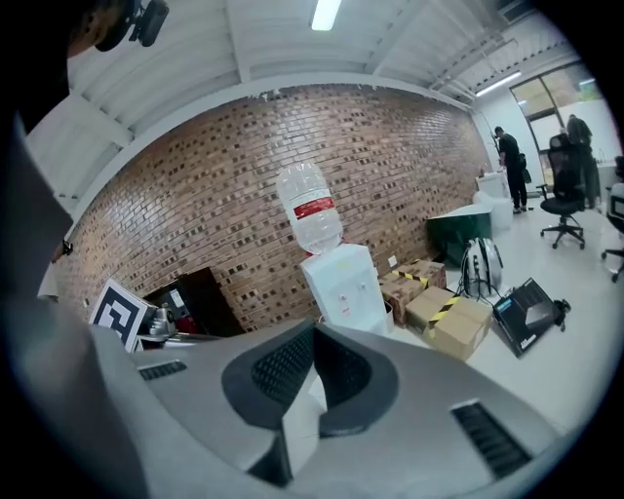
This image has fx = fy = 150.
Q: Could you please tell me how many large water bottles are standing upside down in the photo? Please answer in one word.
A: One
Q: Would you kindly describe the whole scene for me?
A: This is a fisheye view of an indoor workspace with a brick wall, a white ceiling and a pale floor, with a gripper in the foreground. Various items stand along the wall and on the floor, including a water dispenser, cardboard boxes with striped tape and a backpack. On the right there are people in dark clothes and black office chairs near large windows.
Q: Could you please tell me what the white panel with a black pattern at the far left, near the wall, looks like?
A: It looks like a square printed marker, similar to a fiducial tag.
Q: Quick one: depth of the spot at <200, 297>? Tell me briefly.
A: The spot at <200, 297> sits 77.2 centimetres from the camera.
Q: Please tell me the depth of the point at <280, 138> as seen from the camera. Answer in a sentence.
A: The distance from the camera to the point at <280, 138> is 105.1 centimetres.
